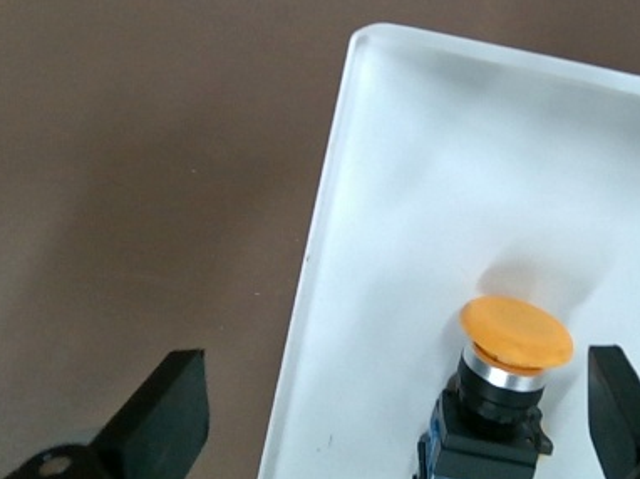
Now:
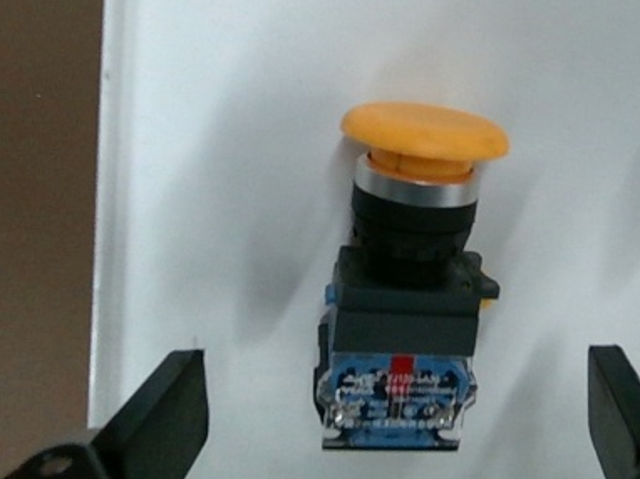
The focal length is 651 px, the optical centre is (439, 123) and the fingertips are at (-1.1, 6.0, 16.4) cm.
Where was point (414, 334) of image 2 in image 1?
[489, 471]
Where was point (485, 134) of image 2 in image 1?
[557, 346]
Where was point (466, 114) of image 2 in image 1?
[543, 310]
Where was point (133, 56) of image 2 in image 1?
[324, 241]
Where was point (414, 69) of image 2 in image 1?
[513, 277]
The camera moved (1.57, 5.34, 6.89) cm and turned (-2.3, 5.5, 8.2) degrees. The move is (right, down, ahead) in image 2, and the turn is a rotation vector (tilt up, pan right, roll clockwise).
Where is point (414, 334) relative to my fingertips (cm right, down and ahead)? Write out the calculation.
Same point in image 1: (489, 471)
Lens distortion: small
Corrected for the turn = (489, 471) rotated by (2.3, -5.5, -8.2) degrees = (472, 430)
Disparity in y = 430 − 334 = 96 px
Pixels from centre = 430 − 123 = 307 px
Depth = (focal length × move down − pixels from centre × move ahead) / disparity = (651 × 5.34 − 307 × 6.89) / 96 = (3476.34 − 2115.23) / 96 = 1361.11 / 96 = 14.2 cm
Right of the camera = (x − centre x) × depth / focal length = (414 − 439) × 14.2 / 651 = -0.5 cm
Down from the camera = (y − centre y) × depth / focal length = (334 − 123) × 14.2 / 651 = 4.6 cm
From the fingertips = (right, down, depth) − fingertips = (-0.5, 4.6, 14.2) − (-1.1, 6.0, 16.4) = (0.6, -1.4, -2.2) cm
Between the fingers? maybe
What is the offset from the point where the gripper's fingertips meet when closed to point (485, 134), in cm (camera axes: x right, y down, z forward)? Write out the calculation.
Same point in image 1: (557, 346)
Lens distortion: small
Corrected for the turn = (557, 346) rotated by (2.3, -5.5, -8.2) degrees = (520, 300)
Disparity in y = 300 − 134 = 166 px
Pixels from centre = 300 − 123 = 177 px
Depth = (focal length × move down − pixels from centre × move ahead) / disparity = (651 × 5.34 − 177 × 6.89) / 166 = (3476.34 − 1219.53) / 166 = 2256.81 / 166 = 13.6 cm
Right of the camera = (x − centre x) × depth / focal length = (485 − 439) × 13.6 / 651 = 1.0 cm
Down from the camera = (y − centre y) × depth / focal length = (134 − 123) × 13.6 / 651 = 0.2 cm
From the fingertips = (right, down, depth) − fingertips = (1.0, 0.2, 13.6) − (-1.1, 6.0, 16.4) = (2.1, -5.8, -2.8) cm
Between the fingers? no
